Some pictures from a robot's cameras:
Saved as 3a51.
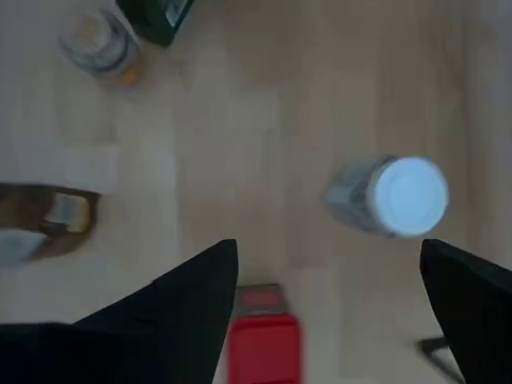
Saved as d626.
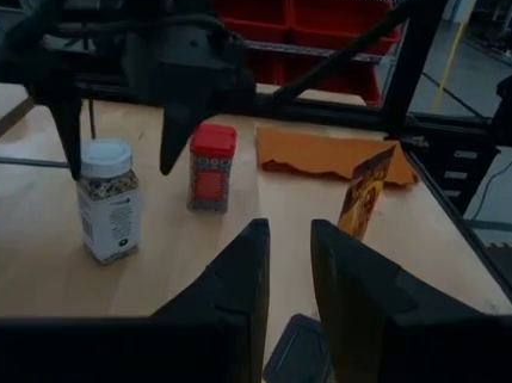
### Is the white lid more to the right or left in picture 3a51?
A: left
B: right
B

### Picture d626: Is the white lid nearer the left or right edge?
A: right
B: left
B

